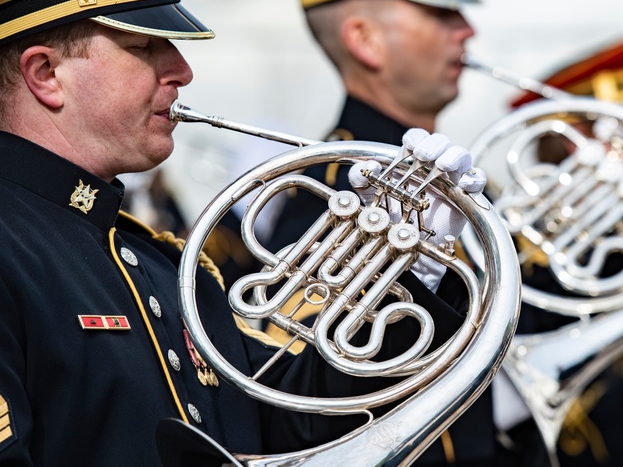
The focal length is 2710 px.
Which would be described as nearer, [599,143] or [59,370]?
[59,370]

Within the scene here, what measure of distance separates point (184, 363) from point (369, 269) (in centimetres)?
37

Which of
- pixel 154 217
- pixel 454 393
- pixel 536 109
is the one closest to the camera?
pixel 454 393

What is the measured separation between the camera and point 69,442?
4.03m

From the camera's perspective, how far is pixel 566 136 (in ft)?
25.0

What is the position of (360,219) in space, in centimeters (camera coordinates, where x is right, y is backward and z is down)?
(8, -434, -2)

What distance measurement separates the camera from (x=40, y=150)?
4.39 meters

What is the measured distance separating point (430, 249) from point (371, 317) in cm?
15

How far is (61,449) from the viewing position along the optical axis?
4019 mm

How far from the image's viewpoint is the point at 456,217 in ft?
15.1

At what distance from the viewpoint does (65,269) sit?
4.24 m

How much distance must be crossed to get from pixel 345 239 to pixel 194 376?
1.15 ft

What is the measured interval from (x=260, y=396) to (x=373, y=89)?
10.4ft

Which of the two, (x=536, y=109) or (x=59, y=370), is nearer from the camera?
(x=59, y=370)

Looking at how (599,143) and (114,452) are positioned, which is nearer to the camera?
(114,452)

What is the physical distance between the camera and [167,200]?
12166 millimetres

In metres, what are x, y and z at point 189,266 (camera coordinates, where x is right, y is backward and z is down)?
(-0.19, -4.26, 0.05)

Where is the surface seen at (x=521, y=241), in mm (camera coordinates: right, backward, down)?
(583, -7515, 22)

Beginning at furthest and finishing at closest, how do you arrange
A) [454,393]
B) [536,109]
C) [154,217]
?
[154,217] → [536,109] → [454,393]

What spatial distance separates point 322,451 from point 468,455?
2365mm

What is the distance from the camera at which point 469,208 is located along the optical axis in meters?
4.38

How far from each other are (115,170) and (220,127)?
220 millimetres

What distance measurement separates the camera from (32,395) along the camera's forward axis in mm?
3979
